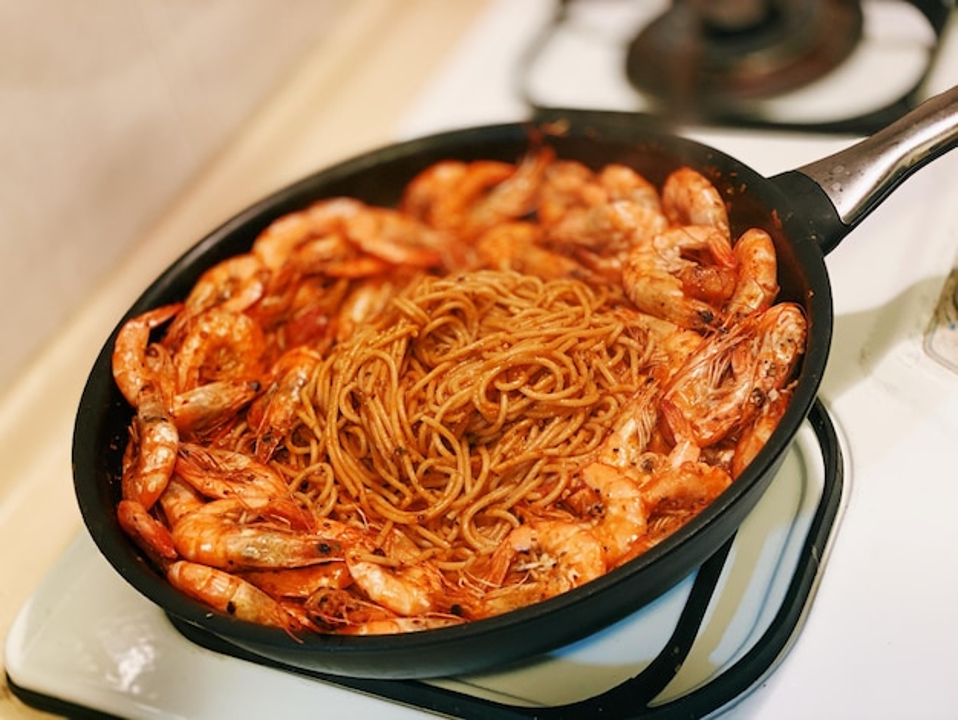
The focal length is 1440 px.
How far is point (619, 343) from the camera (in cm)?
58.9
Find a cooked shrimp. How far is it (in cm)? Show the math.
Pixel: (247, 540)
Endpoints: (172, 529), (342, 553)
Span in pixels = sqrt((342 - 172)^2 + (553 - 529)^2) = 172 px
Actual span ≈ 6.3 cm
Distance = focal length * actual span / span in pixels = 1440 * 6.3 / 172 = 52.7 cm
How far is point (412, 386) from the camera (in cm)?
58.7
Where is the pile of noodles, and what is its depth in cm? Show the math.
Pixel: (465, 408)
Endpoints: (297, 494), (634, 316)
Span in pixels = sqrt((634 - 297)^2 + (494 - 316)^2) = 381 px
Actual span ≈ 15.3 cm
Distance = focal length * actual span / span in pixels = 1440 * 15.3 / 381 = 57.8 cm
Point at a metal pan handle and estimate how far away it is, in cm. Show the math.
Pixel: (886, 157)
Endpoints: (828, 196), (957, 109)
Span in pixels = sqrt((957 - 828)^2 + (196 - 109)^2) = 156 px
Actual span ≈ 5.9 cm
Distance = focal length * actual span / span in pixels = 1440 * 5.9 / 156 = 54.5 cm
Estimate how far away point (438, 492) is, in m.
0.570
